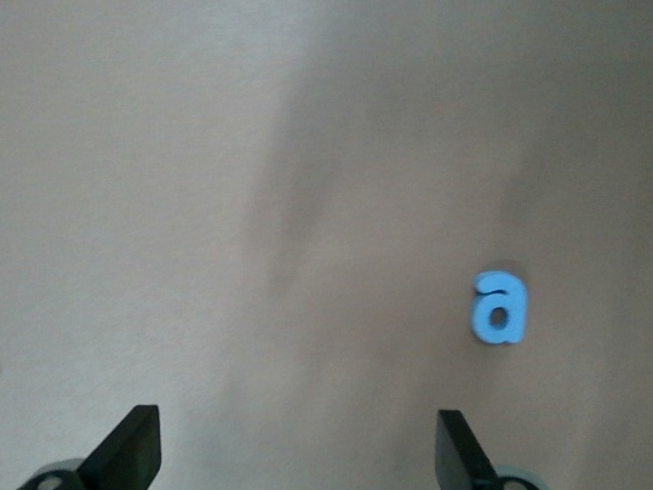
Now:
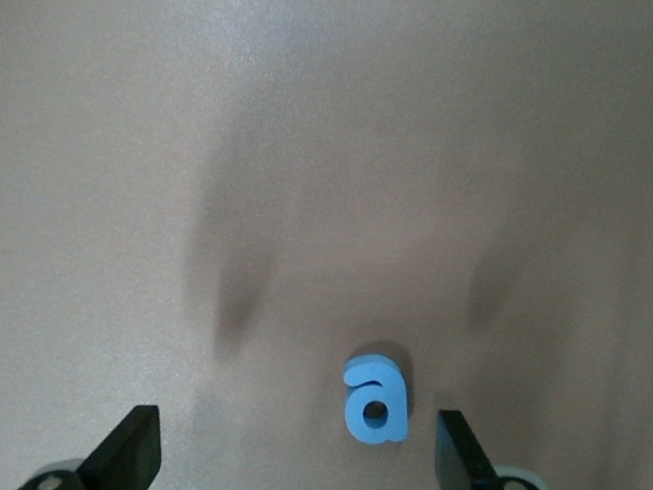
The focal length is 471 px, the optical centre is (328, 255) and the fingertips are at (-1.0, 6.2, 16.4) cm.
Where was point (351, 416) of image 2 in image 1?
[480, 318]
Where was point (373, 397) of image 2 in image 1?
[499, 303]
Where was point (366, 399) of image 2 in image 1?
[493, 305]
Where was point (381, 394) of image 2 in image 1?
[505, 301]
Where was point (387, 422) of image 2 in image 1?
[508, 325]
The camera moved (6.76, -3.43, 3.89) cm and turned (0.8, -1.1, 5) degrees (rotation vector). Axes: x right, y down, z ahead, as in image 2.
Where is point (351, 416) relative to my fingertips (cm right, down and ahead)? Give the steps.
Match in image 1: (480, 318)
Lens distortion: small
Without the rotation = (480, 318) rotated by (-0.8, 1.1, -5) degrees = (496, 311)
Disparity in x = 496 - 351 = 145 px
Pixels from centre = 496 - 328 = 168 px
Depth = (focal length × move right - pixels from centre × move ahead) / disparity = (471 × 6.76 - 168 × 3.89) / 145 = (3183.96 - 653.52) / 145 = 2530.44 / 145 = 17.5 cm
Right of the camera = (x - centre x) × depth / focal length = (351 - 328) × 17.5 / 471 = 0.9 cm
Down from the camera = (y - centre y) × depth / focal length = (416 - 255) × 17.5 / 471 = 6.0 cm
Offset = (right, down, depth) - fingertips = (0.9, 6.0, 17.5) - (-1.0, 6.2, 16.4) = (1.9, -0.2, 1.1) cm
If I closed now, would that point be between the fingertips? maybe
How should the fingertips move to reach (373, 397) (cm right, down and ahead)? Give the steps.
Match in image 1: (499, 303)
Lens distortion: small
Without the rotation = (499, 303) rotated by (-0.8, 1.1, -5) degrees = (513, 294)
Disparity in x = 513 - 373 = 140 px
Pixels from centre = 513 - 328 = 185 px
Depth = (focal length × move right - pixels from centre × move ahead) / disparity = (471 × 6.76 - 185 × 3.89) / 140 = (3183.96 - 719.65) / 140 = 2464.31 / 140 = 17.6 cm
Right of the camera = (x - centre x) × depth / focal length = (373 - 328) × 17.6 / 471 = 1.7 cm
Down from the camera = (y - centre y) × depth / focal length = (397 - 255) × 17.6 / 471 = 5.3 cm
Offset = (right, down, depth) - fingertips = (1.7, 5.3, 17.6) - (-1.0, 6.2, 16.4) = (2.7, -0.9, 1.2) cm
If I closed now, would that point be between the fingertips? maybe
